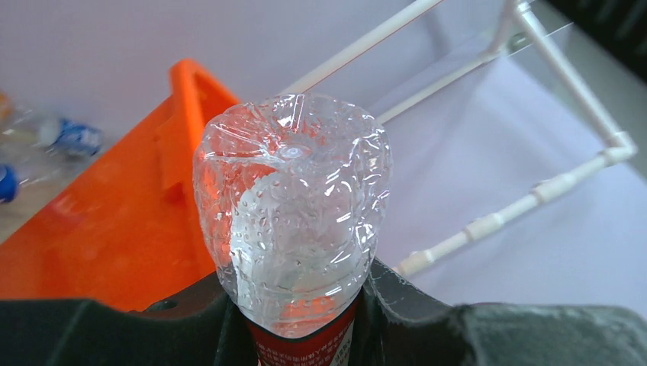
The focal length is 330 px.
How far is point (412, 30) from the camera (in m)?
0.80
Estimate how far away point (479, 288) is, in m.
0.72
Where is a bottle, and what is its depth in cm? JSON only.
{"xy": [32, 127], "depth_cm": 56.9}
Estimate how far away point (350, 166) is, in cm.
8.7
